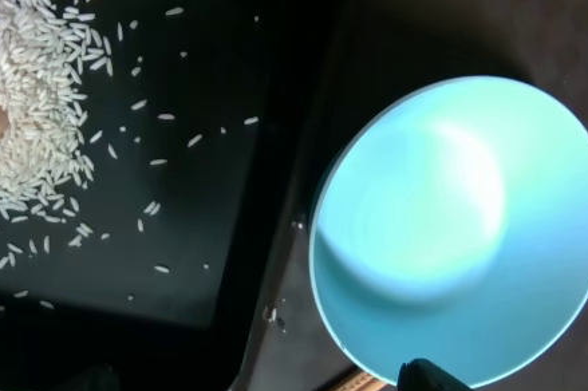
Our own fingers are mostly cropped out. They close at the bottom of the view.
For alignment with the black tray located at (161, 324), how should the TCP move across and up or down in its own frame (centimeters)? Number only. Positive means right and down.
-4.3, 5.5
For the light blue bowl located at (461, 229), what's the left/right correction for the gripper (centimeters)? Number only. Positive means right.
9.9
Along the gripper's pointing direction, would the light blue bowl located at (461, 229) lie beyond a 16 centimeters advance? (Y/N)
N.
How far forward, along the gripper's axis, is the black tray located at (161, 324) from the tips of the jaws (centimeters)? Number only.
8.9
